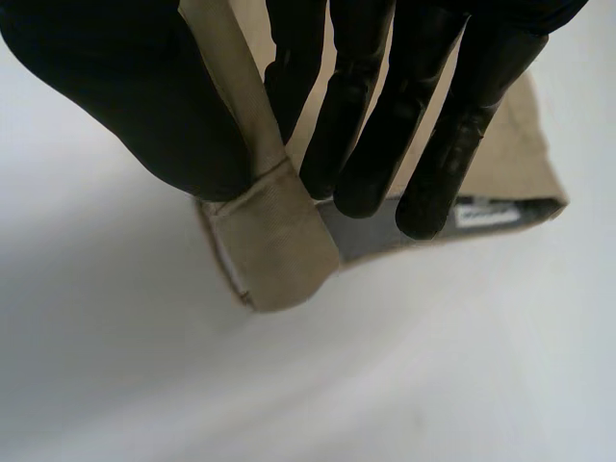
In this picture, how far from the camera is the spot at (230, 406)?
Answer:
20.4cm
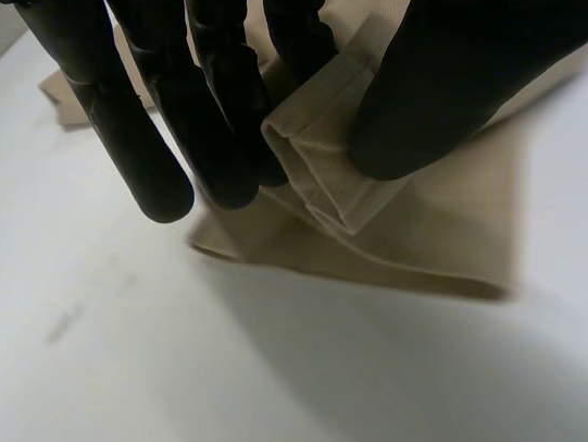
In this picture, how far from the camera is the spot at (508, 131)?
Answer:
18.1cm
